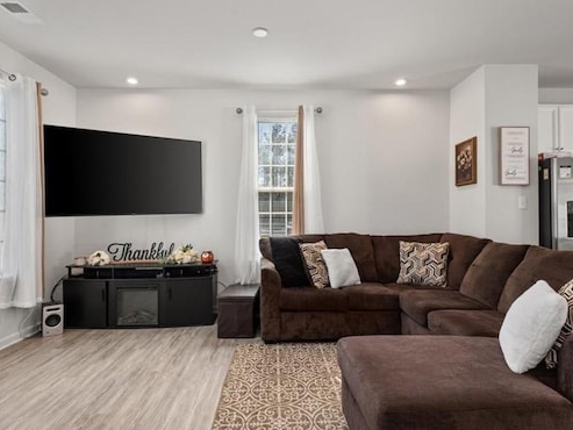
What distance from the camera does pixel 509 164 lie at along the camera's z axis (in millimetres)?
3832

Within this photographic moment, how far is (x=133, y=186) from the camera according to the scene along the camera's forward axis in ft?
13.6

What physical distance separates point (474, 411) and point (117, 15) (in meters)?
3.27

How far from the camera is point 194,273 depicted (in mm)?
4211

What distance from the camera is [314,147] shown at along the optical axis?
4549mm

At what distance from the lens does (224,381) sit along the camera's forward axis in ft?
9.03

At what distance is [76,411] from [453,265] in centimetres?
320

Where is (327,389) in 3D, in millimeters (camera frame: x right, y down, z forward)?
(267, 1142, 2587)

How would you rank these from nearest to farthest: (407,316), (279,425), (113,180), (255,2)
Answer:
(279,425) → (255,2) → (407,316) → (113,180)

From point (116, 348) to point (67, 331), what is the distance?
2.74 feet

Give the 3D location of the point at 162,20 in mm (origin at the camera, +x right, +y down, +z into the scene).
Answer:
(-929, -1457, 3015)

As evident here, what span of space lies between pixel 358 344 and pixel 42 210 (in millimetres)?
3237

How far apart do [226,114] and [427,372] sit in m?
3.78

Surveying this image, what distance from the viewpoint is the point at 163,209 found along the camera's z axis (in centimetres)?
433

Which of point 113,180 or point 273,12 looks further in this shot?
point 113,180

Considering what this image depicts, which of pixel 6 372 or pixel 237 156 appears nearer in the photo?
pixel 6 372

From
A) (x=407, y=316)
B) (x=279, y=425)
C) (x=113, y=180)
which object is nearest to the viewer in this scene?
(x=279, y=425)

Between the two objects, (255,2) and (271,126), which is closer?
(255,2)

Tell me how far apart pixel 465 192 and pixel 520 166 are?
0.61m

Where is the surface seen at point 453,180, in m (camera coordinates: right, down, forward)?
(1.93, -0.39, 4.55)

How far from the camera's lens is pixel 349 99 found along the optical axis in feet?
15.4

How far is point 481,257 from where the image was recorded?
10.8ft

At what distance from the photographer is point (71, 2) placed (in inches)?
109
